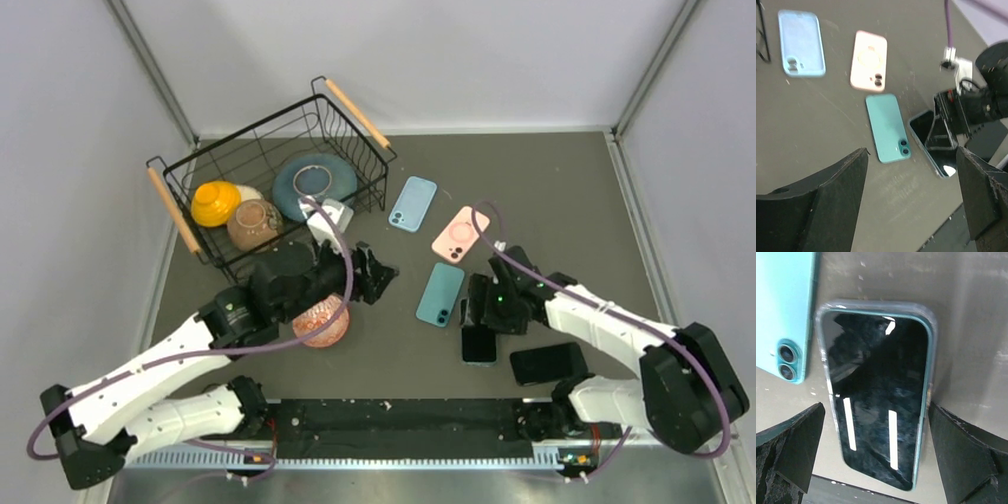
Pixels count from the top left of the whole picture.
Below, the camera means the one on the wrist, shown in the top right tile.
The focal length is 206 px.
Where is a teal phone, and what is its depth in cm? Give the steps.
Position in the image: (889, 127)
Edge pixels: (879, 94), (895, 160)
Apparent size = sqrt((895 - 879)**2 + (160 - 94)**2) = 68 px
Physical size ~ 14.9 cm
Depth = focal length * physical size / apparent size = 206 * 14.9 / 68 = 45.1 cm
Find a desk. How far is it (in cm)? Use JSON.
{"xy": [818, 121], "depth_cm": 38.8}
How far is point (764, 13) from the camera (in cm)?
42.2
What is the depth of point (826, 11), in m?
0.483
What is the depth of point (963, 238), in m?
0.411
